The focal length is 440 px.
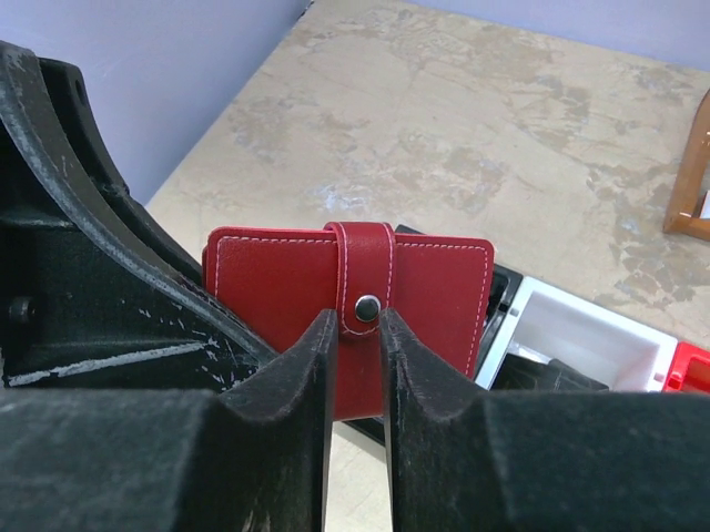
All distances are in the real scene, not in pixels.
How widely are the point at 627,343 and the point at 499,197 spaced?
0.207 meters

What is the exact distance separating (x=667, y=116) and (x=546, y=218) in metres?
0.197

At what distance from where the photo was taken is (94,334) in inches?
4.73

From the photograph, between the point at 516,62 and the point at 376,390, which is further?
the point at 516,62

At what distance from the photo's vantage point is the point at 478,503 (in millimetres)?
38

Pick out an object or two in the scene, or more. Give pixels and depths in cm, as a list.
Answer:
- round metal snap (367, 307): 14.9 cm

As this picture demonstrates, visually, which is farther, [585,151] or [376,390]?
[585,151]

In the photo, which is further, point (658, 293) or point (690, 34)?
point (690, 34)

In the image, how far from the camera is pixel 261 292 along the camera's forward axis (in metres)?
0.140

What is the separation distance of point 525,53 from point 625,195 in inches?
9.43

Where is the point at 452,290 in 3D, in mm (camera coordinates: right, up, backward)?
(33, -7, -163)

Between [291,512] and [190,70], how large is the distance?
0.639m

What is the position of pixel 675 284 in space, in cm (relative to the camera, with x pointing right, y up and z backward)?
(30.5, -1.2, -41.9)

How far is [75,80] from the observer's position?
0.124 m

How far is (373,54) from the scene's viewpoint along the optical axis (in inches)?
24.06

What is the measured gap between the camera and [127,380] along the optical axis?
0.125m

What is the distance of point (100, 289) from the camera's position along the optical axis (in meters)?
0.117

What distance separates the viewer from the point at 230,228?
132 millimetres
